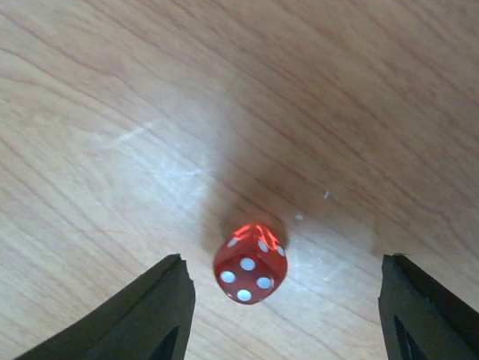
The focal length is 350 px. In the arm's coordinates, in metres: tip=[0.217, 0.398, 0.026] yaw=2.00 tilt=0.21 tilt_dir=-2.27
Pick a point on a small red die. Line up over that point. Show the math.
Small red die: at (250, 262)
Where the gripper would land: (285, 272)
Offset right in the picture ≈ -0.009 m
Offset up in the picture ≈ 0.005 m
Picture right, in the arm's axes = (cos(yaw), sin(yaw)) = (cos(2.00), sin(2.00)) = (-0.416, 0.909)
Picture up, in the arm's axes = (-sin(yaw), cos(yaw)) = (-0.909, -0.416)
Move = offset right · picture right + offset up · picture up = -0.009 · (-0.416, 0.909) + 0.005 · (-0.909, -0.416) = (-0.001, -0.010) m
New position = tip + move = (0.217, 0.398) + (-0.001, -0.010) = (0.216, 0.388) m
Length of the move = √((-0.001)² + (-0.010)²) = 0.010 m
Lined up before moving (within 0.02 m)? 0.010 < 0.02, so yes
